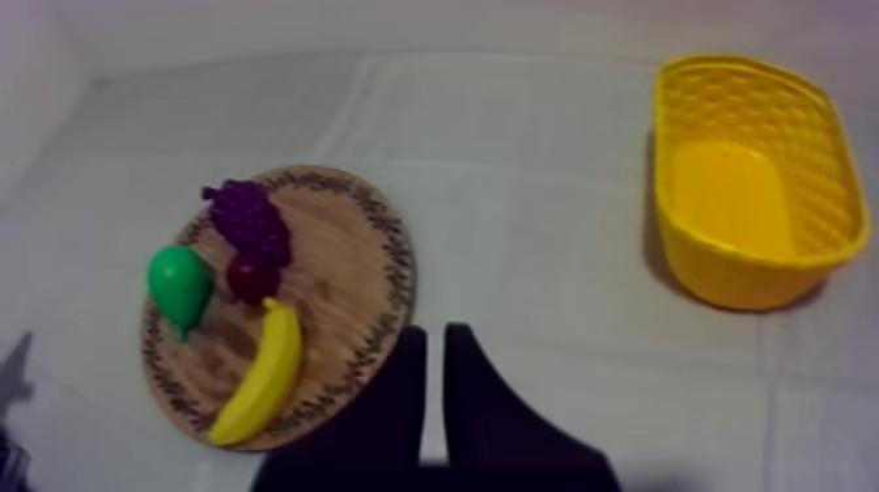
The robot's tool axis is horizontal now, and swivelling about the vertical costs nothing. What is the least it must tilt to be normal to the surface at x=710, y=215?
89°.

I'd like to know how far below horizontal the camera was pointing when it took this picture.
56°.

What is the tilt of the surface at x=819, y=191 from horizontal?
76°.

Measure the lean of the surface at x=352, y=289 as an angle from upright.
81°.

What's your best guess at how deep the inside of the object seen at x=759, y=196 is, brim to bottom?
4 inches.

